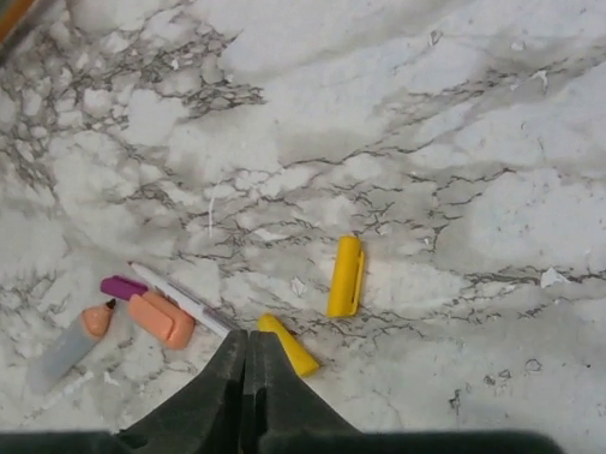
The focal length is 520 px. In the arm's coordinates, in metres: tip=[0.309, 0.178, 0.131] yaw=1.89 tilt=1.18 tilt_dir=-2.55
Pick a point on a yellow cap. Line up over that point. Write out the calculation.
Yellow cap: pixel (348, 273)
Going straight down, the gripper lands at: (398, 359)
Error right in the image ≈ -0.018 m
Error up in the image ≈ 0.043 m
Image right, in the arm's axes = (cos(yaw), sin(yaw)) = (cos(1.89), sin(1.89)) = (-0.314, 0.949)
Image up, in the arm's axes = (-sin(yaw), cos(yaw)) = (-0.949, -0.314)
Move = error right · image right + error up · image up = -0.018 · (-0.314, 0.949) + 0.043 · (-0.949, -0.314) = (-0.035, -0.031) m
Goal = tip + move = (0.309, 0.178) + (-0.035, -0.031) = (0.274, 0.147) m
Length of the move = √((-0.035)² + (-0.031)²) = 0.047 m
Already lined up (within 0.02 m)? 0.047 ≥ 0.02, so no
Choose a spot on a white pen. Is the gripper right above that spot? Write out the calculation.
White pen: pixel (178, 296)
Going straight down, the gripper lands at: (398, 359)
Error right in the image ≈ -0.132 m
Error up in the image ≈ 0.044 m
Image right, in the arm's axes = (cos(yaw), sin(yaw)) = (cos(1.89), sin(1.89)) = (-0.314, 0.949)
Image up, in the arm's axes = (-sin(yaw), cos(yaw)) = (-0.949, -0.314)
Move = error right · image right + error up · image up = -0.132 · (-0.314, 0.949) + 0.044 · (-0.949, -0.314) = (0.000, -0.139) m
Goal = tip + move = (0.309, 0.178) + (0.000, -0.139) = (0.309, 0.039) m
Length of the move = √(0.000² + (-0.139)²) = 0.139 m
Lined up (within 0.02 m)? 0.139 ≥ 0.02, so no
